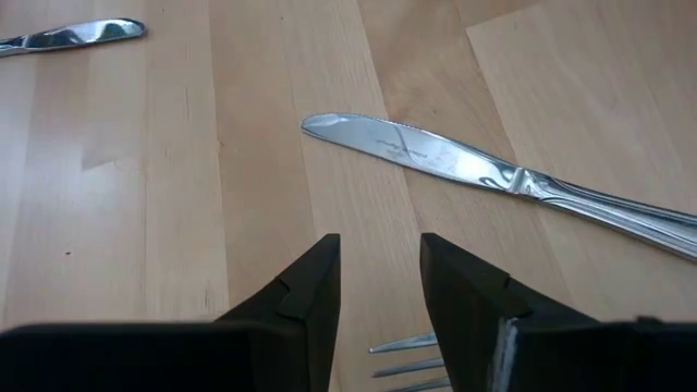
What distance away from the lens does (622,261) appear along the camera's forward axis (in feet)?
0.417

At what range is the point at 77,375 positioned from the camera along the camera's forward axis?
0.034 meters

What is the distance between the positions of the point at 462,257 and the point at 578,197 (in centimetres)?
8.0

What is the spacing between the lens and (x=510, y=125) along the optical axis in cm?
15.3

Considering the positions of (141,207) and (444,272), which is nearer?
(444,272)

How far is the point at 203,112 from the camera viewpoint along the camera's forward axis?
0.202 metres

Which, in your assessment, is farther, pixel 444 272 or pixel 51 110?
pixel 51 110

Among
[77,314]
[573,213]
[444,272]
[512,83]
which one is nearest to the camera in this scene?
[444,272]

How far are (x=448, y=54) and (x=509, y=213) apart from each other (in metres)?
0.083

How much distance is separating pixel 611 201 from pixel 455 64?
8.9cm

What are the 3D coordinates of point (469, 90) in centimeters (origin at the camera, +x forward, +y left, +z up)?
(16.3, -5.7, 4.8)

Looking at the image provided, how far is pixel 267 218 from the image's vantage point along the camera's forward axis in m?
0.171

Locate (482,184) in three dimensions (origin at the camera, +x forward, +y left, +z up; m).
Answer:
(0.146, -0.056, 0.004)

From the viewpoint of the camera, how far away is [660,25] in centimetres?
14.9

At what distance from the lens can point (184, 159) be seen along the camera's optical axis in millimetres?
195

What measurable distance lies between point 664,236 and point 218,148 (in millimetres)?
199

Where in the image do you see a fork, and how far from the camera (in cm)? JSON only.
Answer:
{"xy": [418, 344], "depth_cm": 13.6}

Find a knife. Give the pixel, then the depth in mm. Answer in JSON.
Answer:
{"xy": [457, 158], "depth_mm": 153}

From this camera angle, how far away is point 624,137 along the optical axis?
0.140m
